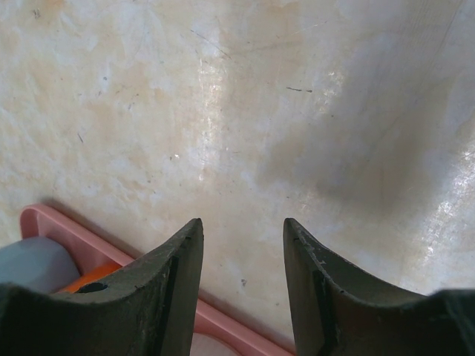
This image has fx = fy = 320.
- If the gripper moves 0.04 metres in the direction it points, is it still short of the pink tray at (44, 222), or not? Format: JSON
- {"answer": true}
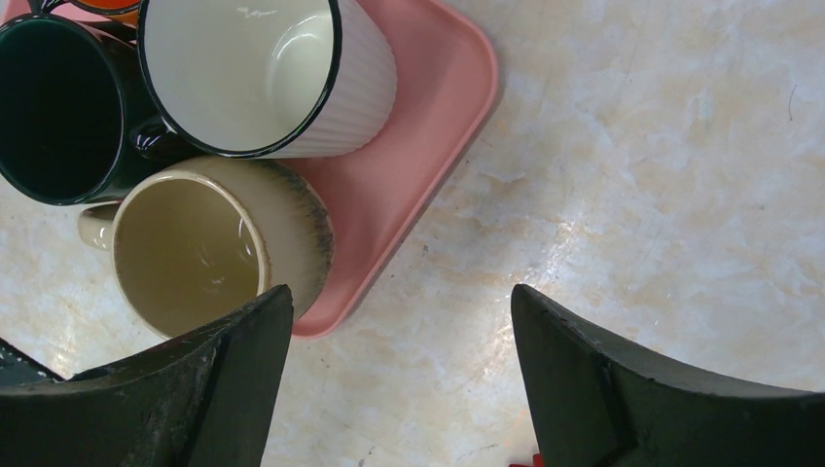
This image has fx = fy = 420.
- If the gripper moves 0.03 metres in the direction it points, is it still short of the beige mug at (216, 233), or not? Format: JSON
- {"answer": true}
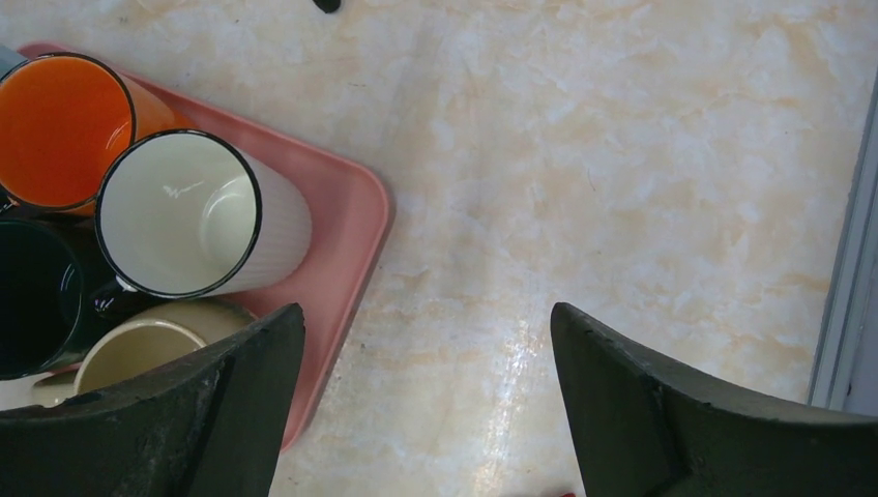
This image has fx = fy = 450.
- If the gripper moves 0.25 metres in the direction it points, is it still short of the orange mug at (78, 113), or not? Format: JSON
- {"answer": false}
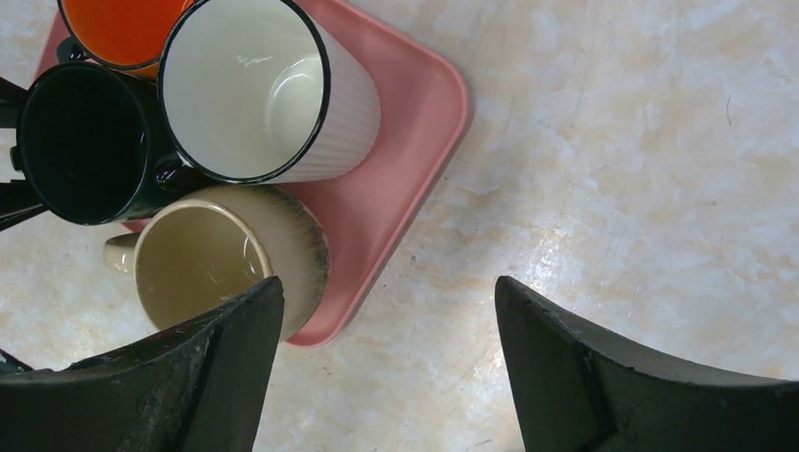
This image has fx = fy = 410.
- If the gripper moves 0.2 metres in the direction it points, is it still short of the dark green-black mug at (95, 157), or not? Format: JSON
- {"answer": false}
